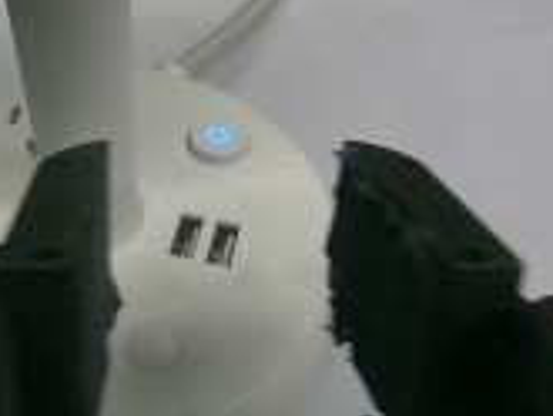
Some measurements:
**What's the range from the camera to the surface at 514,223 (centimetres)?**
The z-distance from the camera to the surface at 514,223 is 23 cm.

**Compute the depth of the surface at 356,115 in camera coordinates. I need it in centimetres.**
The camera depth at the surface at 356,115 is 25 cm.

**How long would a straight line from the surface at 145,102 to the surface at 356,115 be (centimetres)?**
The Euclidean distance from the surface at 145,102 to the surface at 356,115 measures 8 cm.

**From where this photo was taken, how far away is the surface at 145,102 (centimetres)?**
From where the picture was taken, the surface at 145,102 is about 20 cm away.

